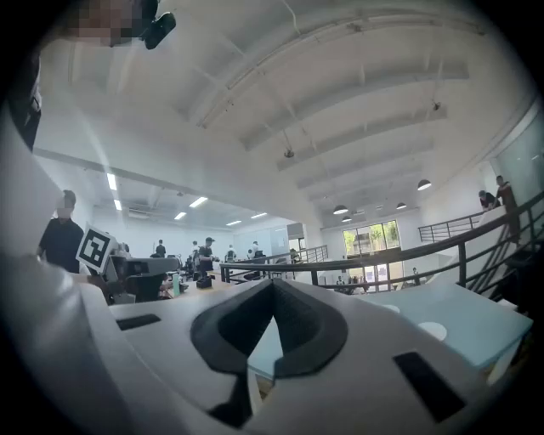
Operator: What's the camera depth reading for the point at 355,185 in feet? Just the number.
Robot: 17.6
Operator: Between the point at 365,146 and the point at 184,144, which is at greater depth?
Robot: point at 365,146
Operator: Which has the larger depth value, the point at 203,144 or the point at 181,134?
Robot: point at 203,144
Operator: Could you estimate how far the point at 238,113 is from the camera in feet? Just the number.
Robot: 6.7
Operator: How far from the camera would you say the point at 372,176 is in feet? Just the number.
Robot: 15.3
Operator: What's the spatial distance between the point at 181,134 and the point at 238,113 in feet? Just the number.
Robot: 3.7
